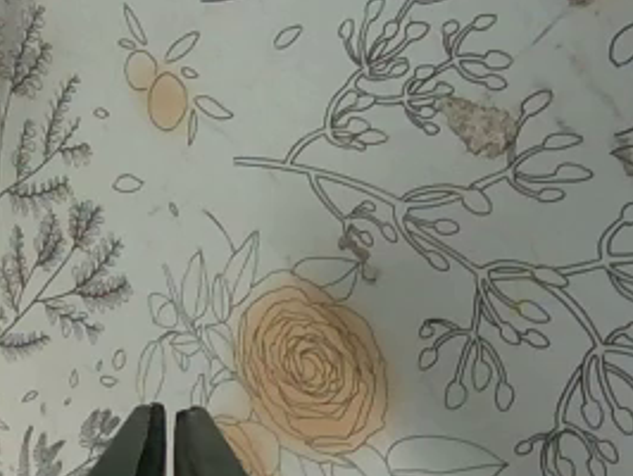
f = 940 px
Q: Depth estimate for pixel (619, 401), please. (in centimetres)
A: 16.2 cm
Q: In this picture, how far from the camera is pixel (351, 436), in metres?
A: 0.196 m
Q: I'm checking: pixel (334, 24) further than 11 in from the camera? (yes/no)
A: no
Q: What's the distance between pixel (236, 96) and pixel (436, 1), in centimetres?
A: 4.7 cm
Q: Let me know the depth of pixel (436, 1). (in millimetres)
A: 164 mm
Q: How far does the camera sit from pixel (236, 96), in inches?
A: 7.6 in
